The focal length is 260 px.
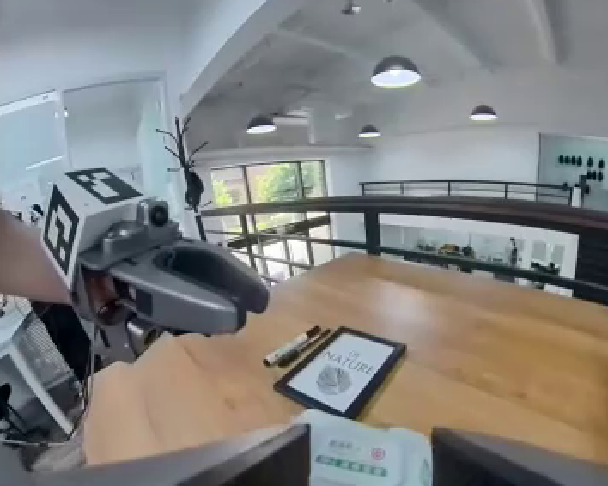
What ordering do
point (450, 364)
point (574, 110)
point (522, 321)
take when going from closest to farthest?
point (450, 364), point (522, 321), point (574, 110)

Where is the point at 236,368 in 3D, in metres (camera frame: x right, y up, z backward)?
(-0.147, -0.245, -0.495)

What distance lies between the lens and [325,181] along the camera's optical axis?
24.683ft

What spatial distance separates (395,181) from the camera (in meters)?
7.07

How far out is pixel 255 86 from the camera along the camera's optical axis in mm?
5071

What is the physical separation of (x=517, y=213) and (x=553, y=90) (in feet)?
20.22

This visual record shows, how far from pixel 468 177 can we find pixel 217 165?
19.052 feet

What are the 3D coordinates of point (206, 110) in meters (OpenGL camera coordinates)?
(-1.950, 2.604, -5.104)

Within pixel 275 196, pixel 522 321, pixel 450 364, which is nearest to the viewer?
pixel 450 364

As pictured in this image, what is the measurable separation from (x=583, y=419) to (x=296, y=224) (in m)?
7.15

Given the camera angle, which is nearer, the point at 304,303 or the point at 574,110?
the point at 304,303

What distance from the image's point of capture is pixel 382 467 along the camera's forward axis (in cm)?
19.9

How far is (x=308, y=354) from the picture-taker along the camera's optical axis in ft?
1.62

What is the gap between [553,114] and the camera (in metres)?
3.84

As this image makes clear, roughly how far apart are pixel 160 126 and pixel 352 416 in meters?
2.97

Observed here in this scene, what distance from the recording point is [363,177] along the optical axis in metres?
7.72

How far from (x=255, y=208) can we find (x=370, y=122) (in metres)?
6.08

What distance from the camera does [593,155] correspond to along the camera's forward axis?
12.273 ft

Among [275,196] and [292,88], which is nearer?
[292,88]

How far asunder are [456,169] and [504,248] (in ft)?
7.76

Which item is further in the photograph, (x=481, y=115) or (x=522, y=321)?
(x=481, y=115)

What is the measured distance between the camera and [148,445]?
1.090 ft

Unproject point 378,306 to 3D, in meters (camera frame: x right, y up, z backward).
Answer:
(0.187, -0.159, -0.626)
